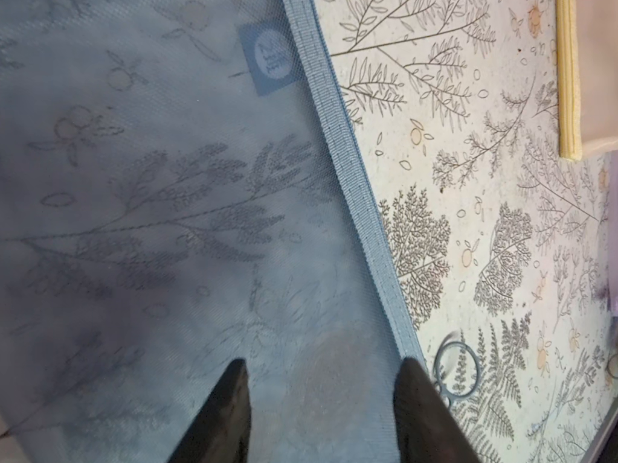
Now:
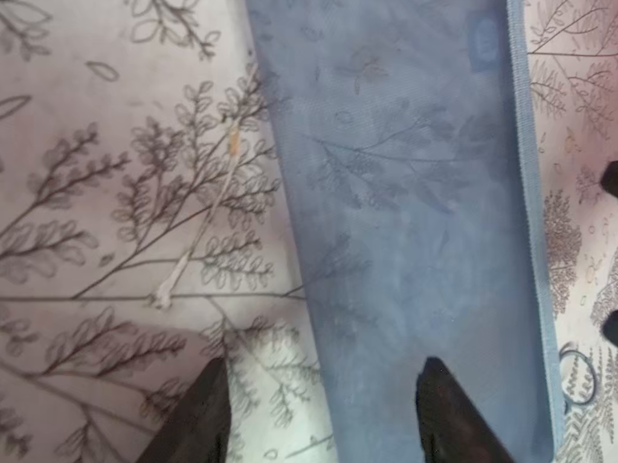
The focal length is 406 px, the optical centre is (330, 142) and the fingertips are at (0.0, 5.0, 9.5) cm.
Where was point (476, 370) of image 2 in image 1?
[330, 410]
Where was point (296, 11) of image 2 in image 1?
out of view
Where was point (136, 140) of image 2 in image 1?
out of view
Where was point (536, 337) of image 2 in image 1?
[392, 353]
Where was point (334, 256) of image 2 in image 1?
[80, 362]
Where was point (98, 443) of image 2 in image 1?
out of view
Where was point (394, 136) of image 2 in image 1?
[150, 199]
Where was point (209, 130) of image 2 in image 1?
out of view
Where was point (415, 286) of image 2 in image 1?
[220, 352]
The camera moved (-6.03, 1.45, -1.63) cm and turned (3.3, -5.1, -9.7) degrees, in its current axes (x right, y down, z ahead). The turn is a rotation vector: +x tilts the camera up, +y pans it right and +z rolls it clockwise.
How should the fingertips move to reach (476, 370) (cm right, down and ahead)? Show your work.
Same point in image 1: (330, 410)
Lens distortion: small
Corrected for the turn = (330, 410) rotated by (-3.3, 5.1, 9.7) degrees = (318, 444)
Shift in x = 318 − 476 = -158 px
Pixels from centre = 318 − 330 = -12 px
Depth = (focal length × move right − pixels from centre × move ahead) / shift = (406 × (-6.03) − (-12) × (-1.63)) / (-158) = (-2448.18 − 19.56) / (-158) = -2467.74 / (-158) = 15.6 cm
Right of the camera ≈ 5.7 cm
Down from the camera ≈ 8.2 cm
From the fingertips = (right, down, depth) − fingertips = (5.7, 8.2, 15.6) − (0.0, 5.0, 9.5) = (5.7, 3.2, 6.1) cm
Is that point where the fingertips would close? no
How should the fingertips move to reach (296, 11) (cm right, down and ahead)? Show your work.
Same point in image 1: out of view, so can't triangulate
Estimated depth ≈ 10.5 cm
Right of the camera ≈ -0.9 cm
Down from the camera ≈ -3.2 cm
From the fingertips = (right, down, depth) − fingertips = (-0.9, -3.2, 10.5) − (0.0, 5.0, 9.5) = (-0.9, -8.2, 1.0) cm
Is that point where the fingertips would close? no
